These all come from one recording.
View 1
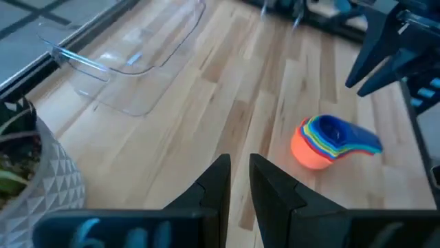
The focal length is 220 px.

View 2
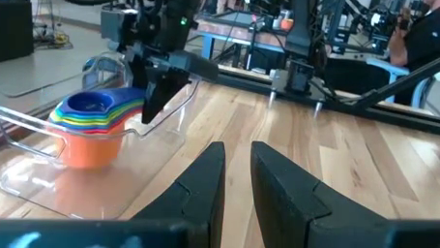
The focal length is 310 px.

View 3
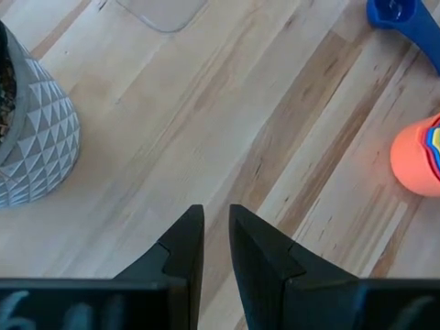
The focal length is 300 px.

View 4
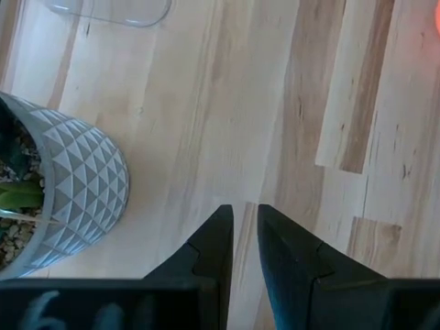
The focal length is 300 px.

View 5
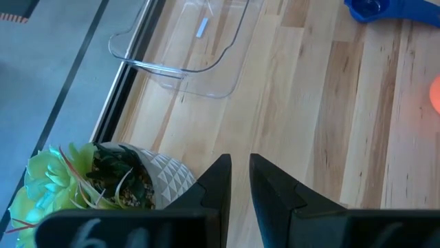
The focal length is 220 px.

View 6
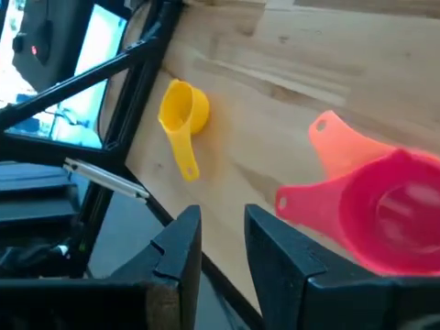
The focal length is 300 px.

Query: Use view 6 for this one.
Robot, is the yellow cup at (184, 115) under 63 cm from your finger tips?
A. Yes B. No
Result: A
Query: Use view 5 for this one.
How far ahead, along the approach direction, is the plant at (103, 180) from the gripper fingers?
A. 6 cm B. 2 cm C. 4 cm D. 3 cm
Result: A
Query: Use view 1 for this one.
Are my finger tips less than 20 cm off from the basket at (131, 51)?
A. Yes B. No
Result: B
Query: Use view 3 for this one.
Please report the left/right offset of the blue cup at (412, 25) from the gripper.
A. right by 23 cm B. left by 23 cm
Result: A
